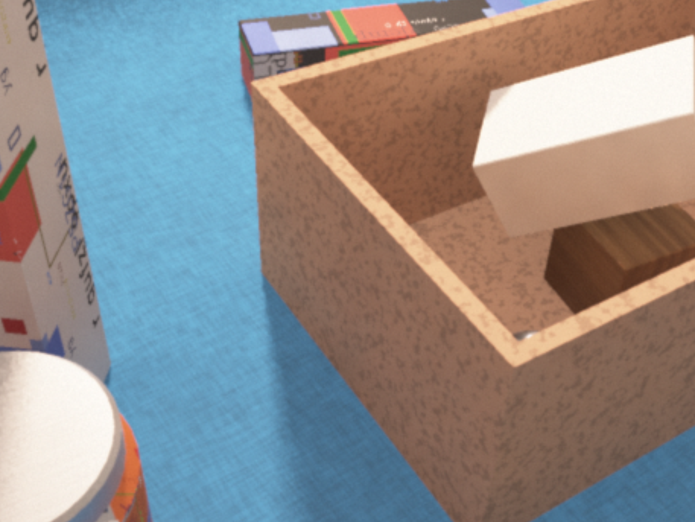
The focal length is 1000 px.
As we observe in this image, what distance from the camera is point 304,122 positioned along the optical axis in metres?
0.45

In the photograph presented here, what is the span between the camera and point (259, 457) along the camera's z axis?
0.46 m

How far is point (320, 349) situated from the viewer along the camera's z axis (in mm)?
510

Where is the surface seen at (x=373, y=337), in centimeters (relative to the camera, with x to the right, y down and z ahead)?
(1.2, 3.4, 44.5)

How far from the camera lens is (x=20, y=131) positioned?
36.9 cm

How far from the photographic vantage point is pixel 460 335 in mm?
372

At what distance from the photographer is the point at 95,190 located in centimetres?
59.8

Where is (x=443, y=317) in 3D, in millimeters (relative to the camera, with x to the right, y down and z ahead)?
(36, 21, 379)

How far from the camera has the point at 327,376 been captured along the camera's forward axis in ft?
1.63

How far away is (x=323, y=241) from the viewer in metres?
0.46

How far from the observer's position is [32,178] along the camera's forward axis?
384mm

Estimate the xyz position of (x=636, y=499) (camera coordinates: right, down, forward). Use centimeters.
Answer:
(13.1, 10.9, 44.5)
